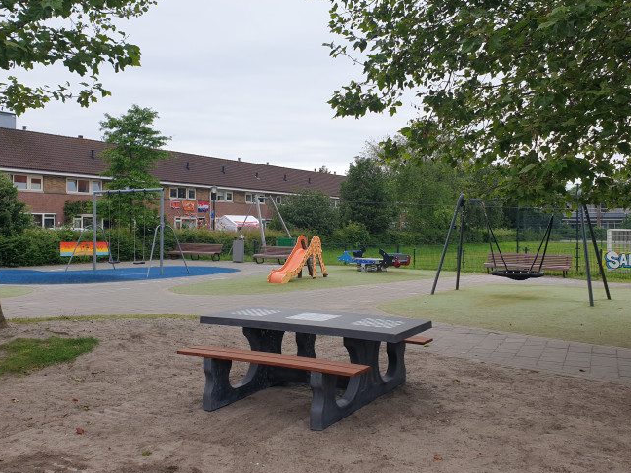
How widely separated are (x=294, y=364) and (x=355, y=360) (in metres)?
0.76

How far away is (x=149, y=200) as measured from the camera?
104 ft

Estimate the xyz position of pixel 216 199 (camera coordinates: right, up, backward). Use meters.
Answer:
(-8.42, 3.20, -49.35)

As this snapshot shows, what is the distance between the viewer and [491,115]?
633 centimetres

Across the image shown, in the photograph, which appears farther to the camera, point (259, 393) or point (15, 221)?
point (15, 221)

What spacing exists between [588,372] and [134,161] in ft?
95.0

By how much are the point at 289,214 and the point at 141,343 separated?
29576 millimetres

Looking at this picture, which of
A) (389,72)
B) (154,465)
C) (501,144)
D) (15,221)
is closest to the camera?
(154,465)

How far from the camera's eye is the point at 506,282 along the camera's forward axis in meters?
17.3

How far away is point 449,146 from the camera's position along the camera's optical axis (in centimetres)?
756

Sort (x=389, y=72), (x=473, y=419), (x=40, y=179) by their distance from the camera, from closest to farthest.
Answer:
(x=473, y=419) → (x=389, y=72) → (x=40, y=179)

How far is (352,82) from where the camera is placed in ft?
23.1

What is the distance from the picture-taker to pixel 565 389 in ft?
17.4

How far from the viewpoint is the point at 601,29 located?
189 inches

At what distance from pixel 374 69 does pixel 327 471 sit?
4885 mm

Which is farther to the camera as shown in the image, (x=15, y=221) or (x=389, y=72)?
(x=15, y=221)

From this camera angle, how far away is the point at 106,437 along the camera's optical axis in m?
4.12

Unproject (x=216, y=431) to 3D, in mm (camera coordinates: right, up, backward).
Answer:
(-718, -1418, -4246)

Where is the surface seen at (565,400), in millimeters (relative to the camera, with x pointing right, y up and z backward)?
(2113, -1387, -4946)

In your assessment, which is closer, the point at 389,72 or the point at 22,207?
the point at 389,72

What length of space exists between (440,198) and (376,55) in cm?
3380

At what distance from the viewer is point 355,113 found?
698 cm

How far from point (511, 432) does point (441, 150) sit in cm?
424
